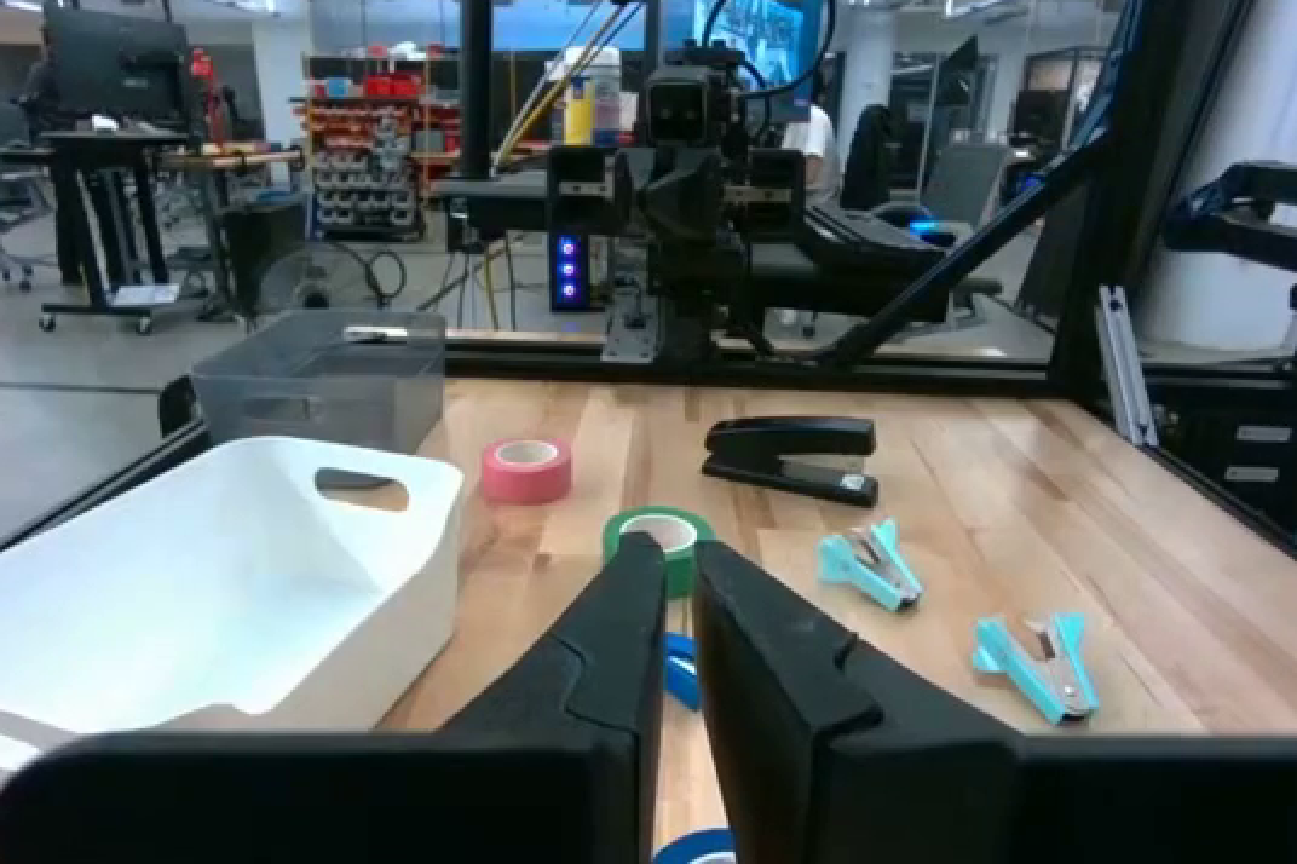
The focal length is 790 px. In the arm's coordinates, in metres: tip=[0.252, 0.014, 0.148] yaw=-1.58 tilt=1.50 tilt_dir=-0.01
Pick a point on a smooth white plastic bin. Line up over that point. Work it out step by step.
Smooth white plastic bin: pixel (231, 606)
Where the gripper would land: below the picture
Error right in the picture ≈ -0.197 m
Error up in the picture ≈ 0.226 m
Picture right, in the arm's axes = (cos(yaw), sin(yaw)) = (cos(-1.58), sin(-1.58)) = (-0.009, -1.000)
Picture up, in the arm's axes = (-sin(yaw), cos(yaw)) = (1.000, -0.009)
Move = error right × picture right + error up × picture up = -0.197 × (-0.009, -1.000) + 0.226 × (1.000, -0.009) = (0.228, 0.195) m
Goal = tip + move = (0.252, 0.014) + (0.228, 0.195) = (0.480, 0.209) m
Length of the move = √(0.228² + 0.195²) = 0.300 m
Lined up before the move (within 0.02 m)? 0.300 ≥ 0.02, so no
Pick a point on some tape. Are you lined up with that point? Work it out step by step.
Tape: pixel (528, 465)
Where the gripper would land: below the picture
Error right in the picture ≈ -0.064 m
Error up in the picture ≈ 0.382 m
Picture right, in the arm's axes = (cos(yaw), sin(yaw)) = (cos(-1.58), sin(-1.58)) = (-0.009, -1.000)
Picture up, in the arm's axes = (-sin(yaw), cos(yaw)) = (1.000, -0.009)
Move = error right × picture right + error up × picture up = -0.064 × (-0.009, -1.000) + 0.382 × (1.000, -0.009) = (0.383, 0.061) m
Goal = tip + move = (0.252, 0.014) + (0.383, 0.061) = (0.635, 0.075) m
Length of the move = √(0.383² + 0.061²) = 0.388 m
Lined up (within 0.02 m)? 0.388 ≥ 0.02, so no
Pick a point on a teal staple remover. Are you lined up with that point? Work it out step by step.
Teal staple remover: pixel (1048, 678)
Where the gripper would land: below the picture
Error right in the picture ≈ 0.198 m
Error up in the picture ≈ 0.198 m
Picture right, in the arm's axes = (cos(yaw), sin(yaw)) = (cos(-1.58), sin(-1.58)) = (-0.009, -1.000)
Picture up, in the arm's axes = (-sin(yaw), cos(yaw)) = (1.000, -0.009)
Move = error right × picture right + error up × picture up = 0.198 × (-0.009, -1.000) + 0.198 × (1.000, -0.009) = (0.196, -0.200) m
Goal = tip + move = (0.252, 0.014) + (0.196, -0.200) = (0.448, -0.186) m
Length of the move = √(0.196² + (-0.200)²) = 0.280 m
Lined up (within 0.02 m)? 0.280 ≥ 0.02, so no
